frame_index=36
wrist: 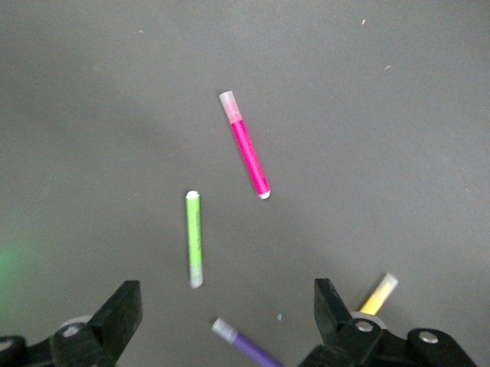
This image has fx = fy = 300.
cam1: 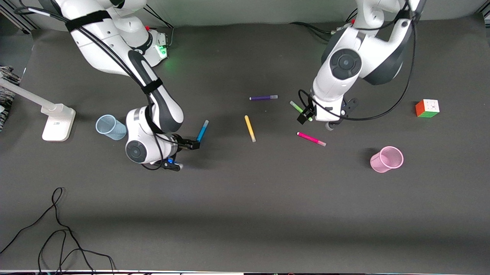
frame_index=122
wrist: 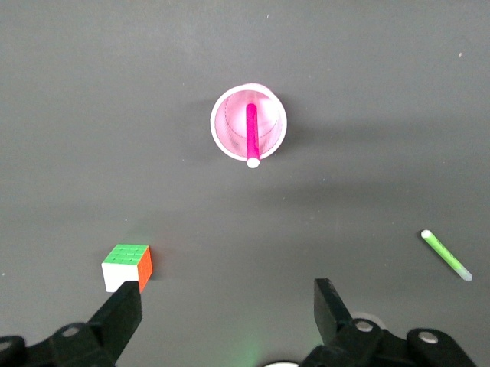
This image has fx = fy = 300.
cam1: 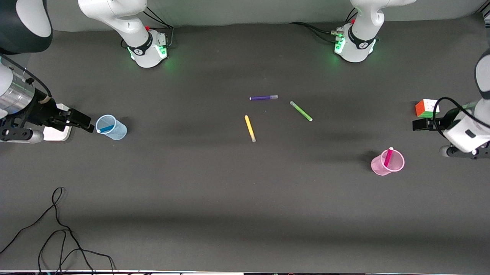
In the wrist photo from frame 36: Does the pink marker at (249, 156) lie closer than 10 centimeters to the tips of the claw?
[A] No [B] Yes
[A]
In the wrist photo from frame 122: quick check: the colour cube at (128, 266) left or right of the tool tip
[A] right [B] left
[B]
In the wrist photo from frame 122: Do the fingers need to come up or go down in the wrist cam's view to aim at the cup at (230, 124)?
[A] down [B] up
[B]
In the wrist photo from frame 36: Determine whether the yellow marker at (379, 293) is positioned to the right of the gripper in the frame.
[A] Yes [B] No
[A]
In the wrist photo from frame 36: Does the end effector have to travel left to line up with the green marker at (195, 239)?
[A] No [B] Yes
[B]
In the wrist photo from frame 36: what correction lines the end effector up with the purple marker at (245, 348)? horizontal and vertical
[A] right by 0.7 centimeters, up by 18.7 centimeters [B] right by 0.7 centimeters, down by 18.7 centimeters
[B]
